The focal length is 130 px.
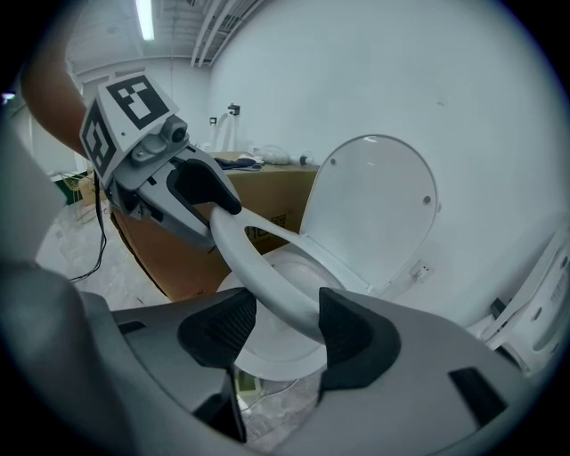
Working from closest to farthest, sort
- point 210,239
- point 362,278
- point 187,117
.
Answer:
1. point 210,239
2. point 362,278
3. point 187,117

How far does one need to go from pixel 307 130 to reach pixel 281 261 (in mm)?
688

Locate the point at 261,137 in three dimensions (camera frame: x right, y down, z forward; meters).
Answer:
(-0.199, -0.714, 0.986)

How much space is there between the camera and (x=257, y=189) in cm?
42.2

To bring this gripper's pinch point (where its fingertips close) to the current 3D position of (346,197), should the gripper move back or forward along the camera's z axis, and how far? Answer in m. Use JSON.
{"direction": "forward", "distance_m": 0.259}

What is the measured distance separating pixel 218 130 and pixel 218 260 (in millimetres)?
1391

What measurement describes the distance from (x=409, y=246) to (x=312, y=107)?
2.527 ft

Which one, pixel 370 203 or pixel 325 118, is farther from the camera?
pixel 325 118

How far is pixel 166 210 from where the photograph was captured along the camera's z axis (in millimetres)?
95

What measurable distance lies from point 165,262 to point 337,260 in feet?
1.812

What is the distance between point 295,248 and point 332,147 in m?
0.501

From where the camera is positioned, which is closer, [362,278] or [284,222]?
[362,278]

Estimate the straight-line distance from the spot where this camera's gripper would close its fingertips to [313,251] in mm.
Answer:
376

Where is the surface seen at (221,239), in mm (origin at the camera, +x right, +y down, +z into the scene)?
(-58, 13, 114)

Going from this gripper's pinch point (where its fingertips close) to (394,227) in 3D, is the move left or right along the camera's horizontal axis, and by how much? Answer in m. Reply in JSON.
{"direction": "right", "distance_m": 0.274}

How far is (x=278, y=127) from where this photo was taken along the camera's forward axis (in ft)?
2.671

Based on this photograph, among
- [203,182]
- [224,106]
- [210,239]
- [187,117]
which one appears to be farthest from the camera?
[187,117]

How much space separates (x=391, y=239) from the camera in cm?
28.8

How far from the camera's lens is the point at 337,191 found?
1.260 ft

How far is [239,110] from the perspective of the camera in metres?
1.186

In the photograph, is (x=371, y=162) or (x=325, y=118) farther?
(x=325, y=118)

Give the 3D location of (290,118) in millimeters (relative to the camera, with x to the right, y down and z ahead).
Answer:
(32, -662, 710)

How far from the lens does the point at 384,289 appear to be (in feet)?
1.017

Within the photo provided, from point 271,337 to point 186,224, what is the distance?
0.497 m

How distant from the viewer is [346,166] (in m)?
0.349

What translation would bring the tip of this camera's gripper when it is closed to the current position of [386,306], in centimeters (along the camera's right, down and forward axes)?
(6.2, -0.8, -5.0)

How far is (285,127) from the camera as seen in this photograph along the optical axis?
0.767m
